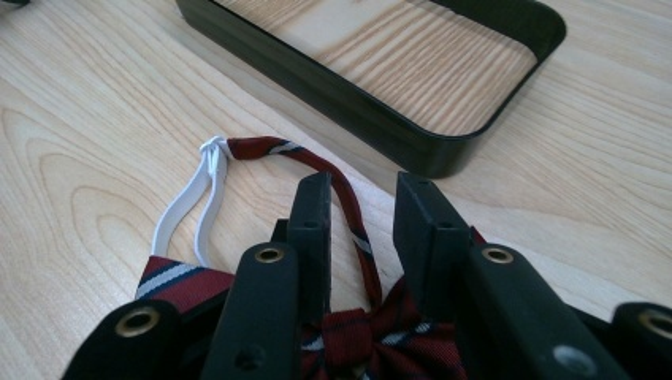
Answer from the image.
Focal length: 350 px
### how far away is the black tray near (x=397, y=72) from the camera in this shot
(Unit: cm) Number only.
17

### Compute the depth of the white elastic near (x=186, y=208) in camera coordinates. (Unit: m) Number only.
0.15

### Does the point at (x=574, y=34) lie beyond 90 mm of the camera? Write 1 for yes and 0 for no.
1

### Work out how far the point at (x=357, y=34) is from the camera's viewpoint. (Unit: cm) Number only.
19

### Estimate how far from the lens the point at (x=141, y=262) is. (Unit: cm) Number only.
14

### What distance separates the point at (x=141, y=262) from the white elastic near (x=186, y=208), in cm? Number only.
3

